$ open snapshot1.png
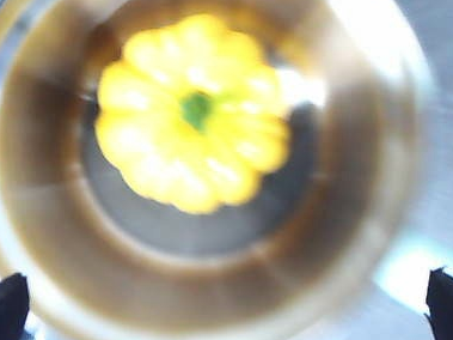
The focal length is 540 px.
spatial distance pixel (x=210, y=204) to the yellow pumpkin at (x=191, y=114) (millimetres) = 36
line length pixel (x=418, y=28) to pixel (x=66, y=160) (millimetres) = 212
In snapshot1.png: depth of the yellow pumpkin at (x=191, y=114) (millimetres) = 204
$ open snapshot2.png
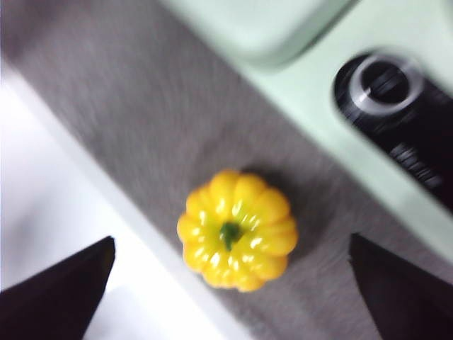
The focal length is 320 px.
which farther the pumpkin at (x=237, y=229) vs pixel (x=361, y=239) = pumpkin at (x=237, y=229)
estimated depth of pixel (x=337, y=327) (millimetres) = 237
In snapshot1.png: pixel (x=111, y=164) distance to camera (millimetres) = 219
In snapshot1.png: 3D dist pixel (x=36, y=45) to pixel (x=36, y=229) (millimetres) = 64
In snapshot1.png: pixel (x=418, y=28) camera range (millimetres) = 308
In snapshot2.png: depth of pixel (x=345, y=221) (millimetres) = 238
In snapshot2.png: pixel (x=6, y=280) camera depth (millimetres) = 314
